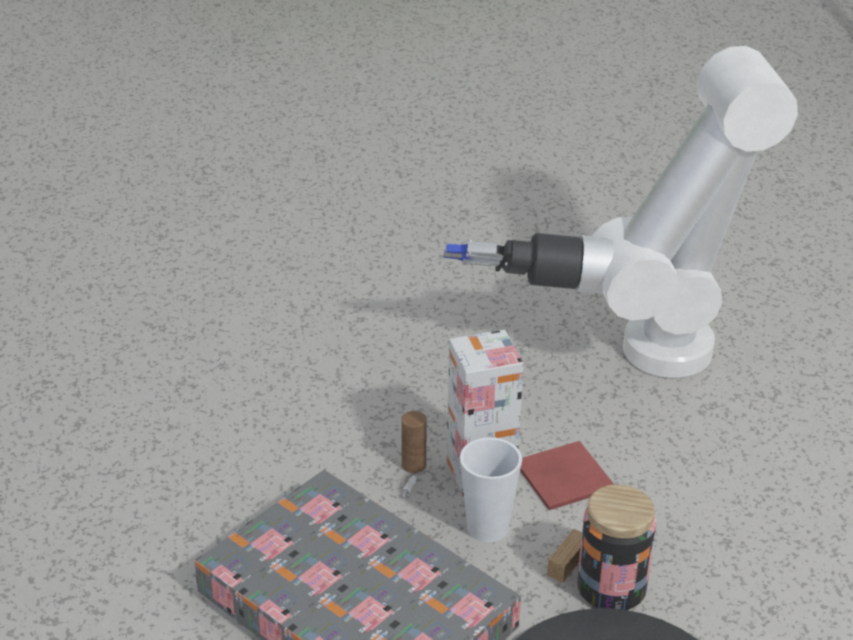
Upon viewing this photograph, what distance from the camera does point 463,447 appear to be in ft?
5.693

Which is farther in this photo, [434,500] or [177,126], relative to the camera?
[177,126]

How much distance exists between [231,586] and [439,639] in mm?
239

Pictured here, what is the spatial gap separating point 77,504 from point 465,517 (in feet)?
1.550

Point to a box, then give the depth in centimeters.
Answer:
(349, 575), 160.4 centimeters

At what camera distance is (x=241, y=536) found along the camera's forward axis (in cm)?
165.2

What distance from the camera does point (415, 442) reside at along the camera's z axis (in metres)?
1.785

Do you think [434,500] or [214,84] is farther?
[214,84]

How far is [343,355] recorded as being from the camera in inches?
79.13

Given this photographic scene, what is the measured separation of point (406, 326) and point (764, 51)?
1129 mm

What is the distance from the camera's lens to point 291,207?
2323mm

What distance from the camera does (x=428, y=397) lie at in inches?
76.29

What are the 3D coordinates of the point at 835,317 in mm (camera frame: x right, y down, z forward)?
(590, -3, 2090)

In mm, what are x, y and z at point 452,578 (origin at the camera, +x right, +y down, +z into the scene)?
(29, 286, 1601)

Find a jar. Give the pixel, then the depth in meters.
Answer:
(616, 547), 1.566 meters

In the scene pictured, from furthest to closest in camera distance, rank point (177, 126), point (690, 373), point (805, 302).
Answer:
point (177, 126), point (805, 302), point (690, 373)

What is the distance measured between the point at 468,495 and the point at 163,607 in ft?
1.211

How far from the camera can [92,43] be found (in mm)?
2800

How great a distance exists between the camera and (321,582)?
1.595 metres
